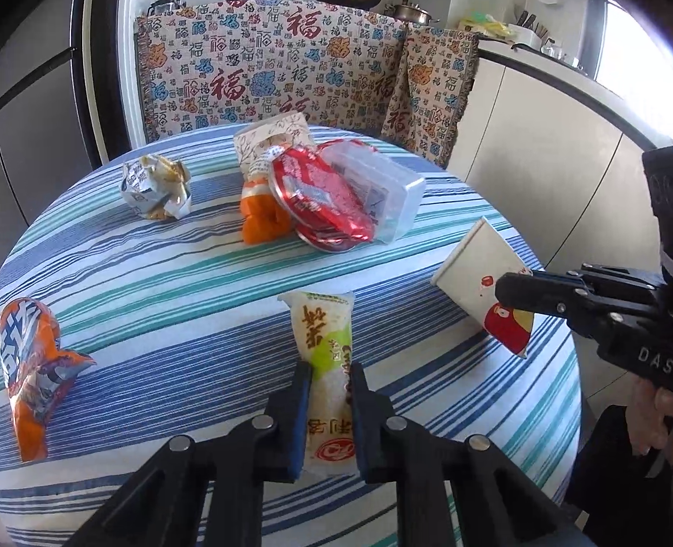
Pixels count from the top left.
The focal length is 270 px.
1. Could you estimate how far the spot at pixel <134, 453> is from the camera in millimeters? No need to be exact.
I'd estimate 86 millimetres.
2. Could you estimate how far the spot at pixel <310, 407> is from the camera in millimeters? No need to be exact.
It's 97 millimetres away.
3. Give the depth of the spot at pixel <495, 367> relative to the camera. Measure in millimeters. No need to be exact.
The camera is 155 millimetres from the spot at pixel <495, 367>.
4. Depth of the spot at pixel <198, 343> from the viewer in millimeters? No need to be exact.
137 millimetres.
